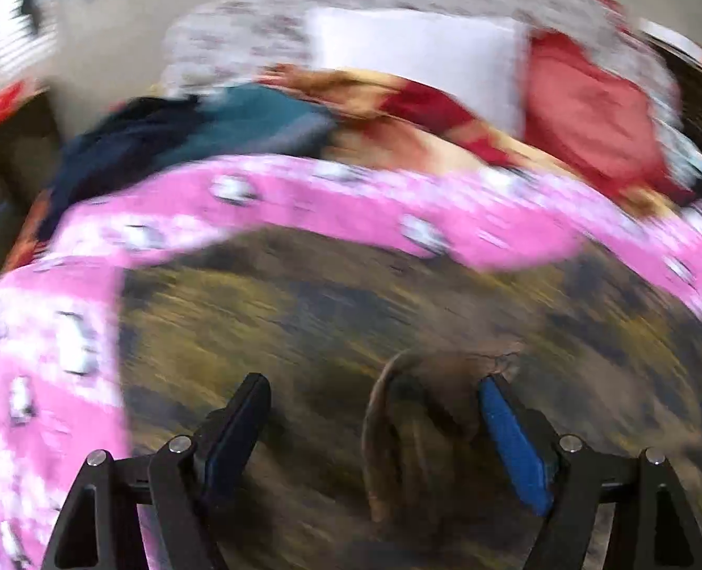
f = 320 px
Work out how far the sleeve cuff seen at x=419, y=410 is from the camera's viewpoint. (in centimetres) The sleeve cuff seen at x=419, y=410 sits about 12.3 cm away.
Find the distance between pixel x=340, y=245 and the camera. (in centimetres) Pixel x=340, y=245 sits about 19.7 cm away.
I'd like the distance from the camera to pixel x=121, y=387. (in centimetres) The depth is 12.5 cm.
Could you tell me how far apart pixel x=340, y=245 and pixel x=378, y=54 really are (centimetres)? Straight line: 45.9 cm.
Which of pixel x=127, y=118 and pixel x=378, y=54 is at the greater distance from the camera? Pixel x=378, y=54 is further away.
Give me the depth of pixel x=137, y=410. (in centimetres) Its depth is about 11.8 cm.
